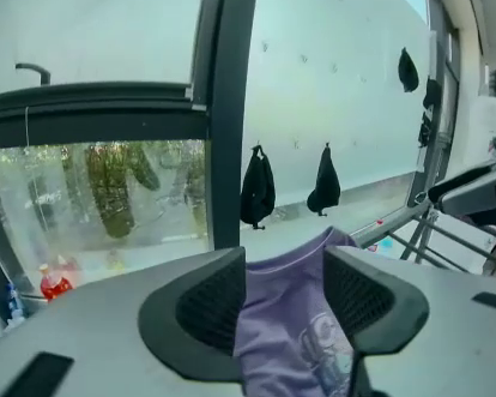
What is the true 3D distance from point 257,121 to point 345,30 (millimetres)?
Approximately 544 mm.
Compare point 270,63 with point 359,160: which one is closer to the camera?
The closer one is point 270,63.
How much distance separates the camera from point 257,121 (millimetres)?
It's roughly 518 mm from the lens.
